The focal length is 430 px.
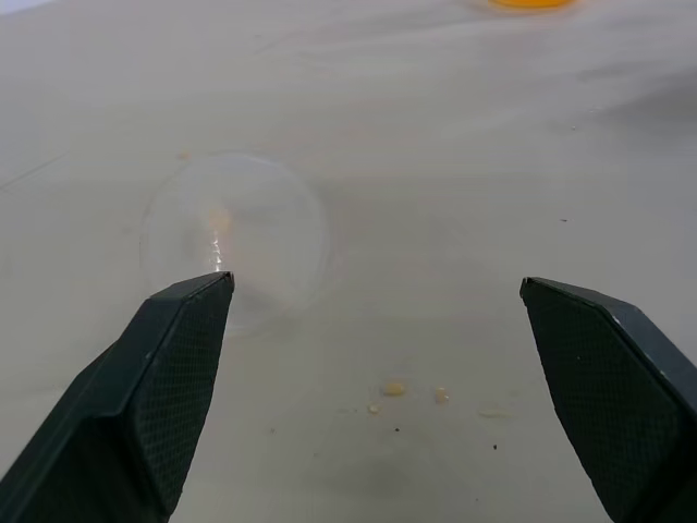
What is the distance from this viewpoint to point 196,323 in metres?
0.078

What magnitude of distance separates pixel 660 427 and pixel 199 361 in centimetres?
7.4

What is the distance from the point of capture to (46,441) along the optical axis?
0.176 ft

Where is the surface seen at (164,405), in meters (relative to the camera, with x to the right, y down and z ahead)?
(-0.028, 0.021, 0.065)

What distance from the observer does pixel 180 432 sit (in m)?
0.070

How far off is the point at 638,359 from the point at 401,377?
8.5cm

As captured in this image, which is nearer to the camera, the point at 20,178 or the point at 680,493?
the point at 680,493

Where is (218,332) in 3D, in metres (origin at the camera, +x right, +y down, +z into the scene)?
(-0.027, 0.014, 0.091)

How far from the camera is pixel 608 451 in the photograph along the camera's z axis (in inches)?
2.71

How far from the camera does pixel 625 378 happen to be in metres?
0.066

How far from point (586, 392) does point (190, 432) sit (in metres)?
0.070

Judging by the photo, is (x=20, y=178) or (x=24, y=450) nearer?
(x=24, y=450)

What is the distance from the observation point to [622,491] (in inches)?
2.58

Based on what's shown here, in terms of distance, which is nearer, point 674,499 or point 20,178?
point 674,499

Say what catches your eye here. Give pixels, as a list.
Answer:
- faint round cone [234,234]

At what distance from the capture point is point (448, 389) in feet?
0.437

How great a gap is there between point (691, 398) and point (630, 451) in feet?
0.043

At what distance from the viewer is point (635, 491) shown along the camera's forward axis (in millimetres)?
63
